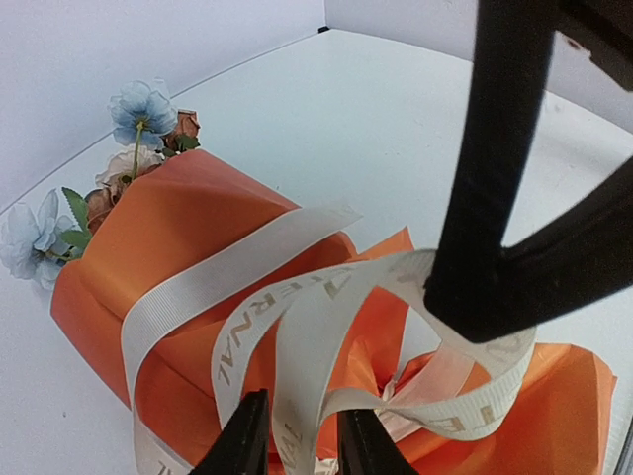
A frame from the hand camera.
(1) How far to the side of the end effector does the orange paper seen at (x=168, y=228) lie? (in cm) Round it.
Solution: 7 cm left
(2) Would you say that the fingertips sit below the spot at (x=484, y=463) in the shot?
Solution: no
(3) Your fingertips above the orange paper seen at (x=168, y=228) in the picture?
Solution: no
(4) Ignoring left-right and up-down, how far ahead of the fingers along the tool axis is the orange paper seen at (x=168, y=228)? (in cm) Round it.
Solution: about 7 cm
